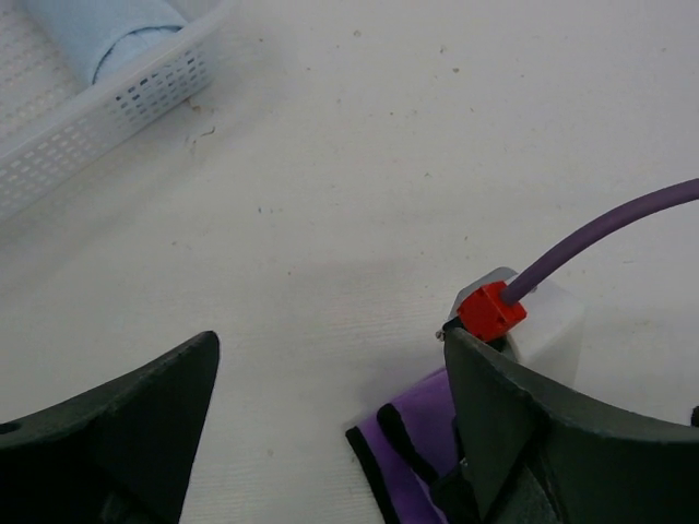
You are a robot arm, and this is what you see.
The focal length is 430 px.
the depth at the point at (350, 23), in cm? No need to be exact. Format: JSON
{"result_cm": 44}
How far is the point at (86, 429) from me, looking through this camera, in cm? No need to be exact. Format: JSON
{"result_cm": 7}
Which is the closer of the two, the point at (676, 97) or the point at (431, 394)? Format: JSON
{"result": "point at (431, 394)"}
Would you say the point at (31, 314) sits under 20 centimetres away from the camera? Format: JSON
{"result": false}
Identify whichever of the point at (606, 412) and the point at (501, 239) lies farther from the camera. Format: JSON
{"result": "point at (501, 239)"}
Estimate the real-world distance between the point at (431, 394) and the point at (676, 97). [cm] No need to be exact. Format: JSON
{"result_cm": 42}
